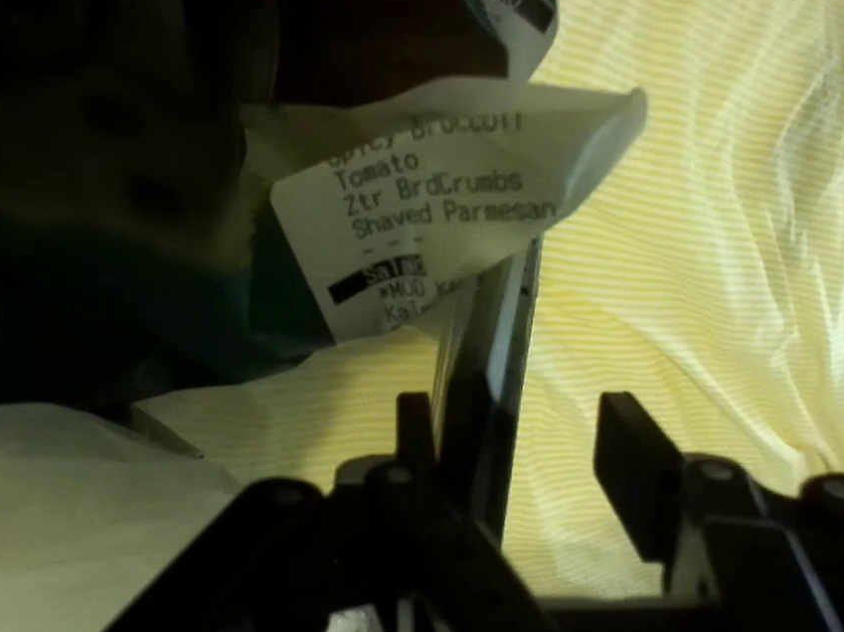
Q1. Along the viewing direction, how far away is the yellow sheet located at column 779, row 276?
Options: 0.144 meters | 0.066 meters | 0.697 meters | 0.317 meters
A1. 0.697 meters

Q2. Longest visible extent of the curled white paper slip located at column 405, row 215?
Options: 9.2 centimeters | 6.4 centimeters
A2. 6.4 centimeters

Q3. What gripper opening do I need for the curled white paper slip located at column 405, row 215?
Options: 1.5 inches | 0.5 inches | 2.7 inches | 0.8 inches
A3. 1.5 inches

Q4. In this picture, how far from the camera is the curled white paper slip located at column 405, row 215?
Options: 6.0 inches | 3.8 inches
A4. 6.0 inches

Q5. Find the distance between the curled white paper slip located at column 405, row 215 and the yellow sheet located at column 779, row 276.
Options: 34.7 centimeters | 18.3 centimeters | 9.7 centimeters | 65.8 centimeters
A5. 65.8 centimeters

